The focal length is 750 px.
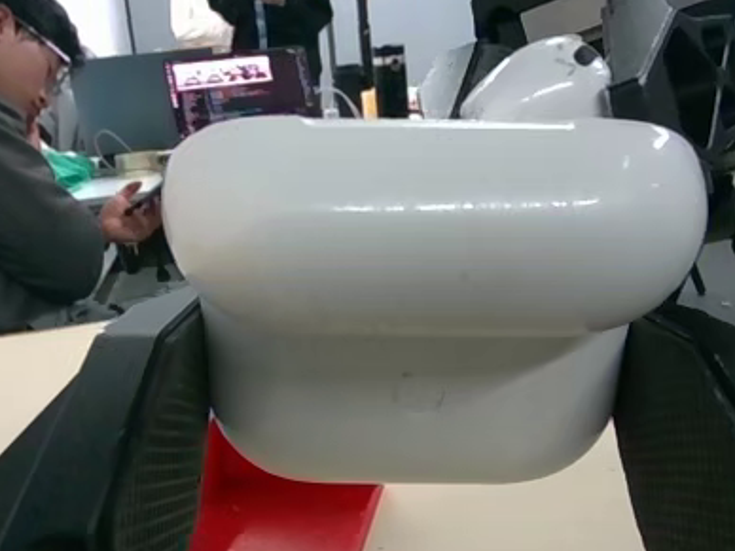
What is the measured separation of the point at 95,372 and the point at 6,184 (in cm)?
93.3

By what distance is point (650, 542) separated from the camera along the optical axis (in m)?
0.085

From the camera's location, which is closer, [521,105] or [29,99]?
[521,105]

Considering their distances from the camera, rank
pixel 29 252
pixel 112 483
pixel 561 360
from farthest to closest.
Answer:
pixel 29 252 → pixel 561 360 → pixel 112 483

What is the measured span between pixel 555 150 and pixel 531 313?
17 mm

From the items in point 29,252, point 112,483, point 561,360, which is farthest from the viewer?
point 29,252

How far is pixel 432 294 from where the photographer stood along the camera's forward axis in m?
0.075

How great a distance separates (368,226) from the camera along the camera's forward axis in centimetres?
7.3

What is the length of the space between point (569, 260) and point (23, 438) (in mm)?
54

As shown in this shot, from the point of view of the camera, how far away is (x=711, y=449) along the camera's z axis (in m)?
0.071

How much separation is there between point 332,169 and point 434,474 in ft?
0.134

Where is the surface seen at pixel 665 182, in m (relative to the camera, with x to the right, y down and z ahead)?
(0.030, -0.009, 0.075)

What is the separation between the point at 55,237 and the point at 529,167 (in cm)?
95.4

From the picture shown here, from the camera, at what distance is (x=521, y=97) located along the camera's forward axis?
118 mm

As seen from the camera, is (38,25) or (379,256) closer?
(379,256)

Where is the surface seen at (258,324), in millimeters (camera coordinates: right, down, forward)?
(-12, 5, 80)

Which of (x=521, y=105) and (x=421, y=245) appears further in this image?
(x=521, y=105)

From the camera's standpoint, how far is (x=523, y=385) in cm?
8.7

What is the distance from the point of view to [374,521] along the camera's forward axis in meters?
0.321

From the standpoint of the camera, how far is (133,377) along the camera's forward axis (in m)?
0.075

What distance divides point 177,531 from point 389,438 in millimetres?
26

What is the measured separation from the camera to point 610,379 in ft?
0.297

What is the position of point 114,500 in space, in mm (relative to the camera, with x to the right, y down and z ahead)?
(-21, 19, 62)
